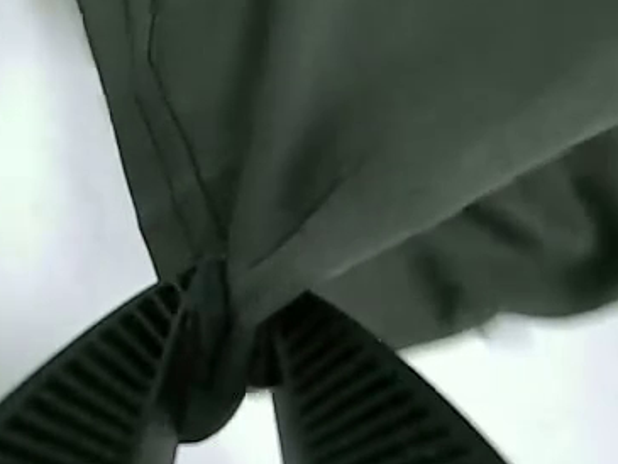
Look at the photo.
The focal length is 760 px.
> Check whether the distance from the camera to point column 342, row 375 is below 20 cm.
yes
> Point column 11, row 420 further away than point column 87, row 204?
no
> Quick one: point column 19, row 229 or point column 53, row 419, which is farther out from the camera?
point column 19, row 229
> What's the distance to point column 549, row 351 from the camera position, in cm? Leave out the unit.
24.8
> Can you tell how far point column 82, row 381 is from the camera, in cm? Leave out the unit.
10.1
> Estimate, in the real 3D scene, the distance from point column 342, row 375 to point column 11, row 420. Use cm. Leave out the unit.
4.2
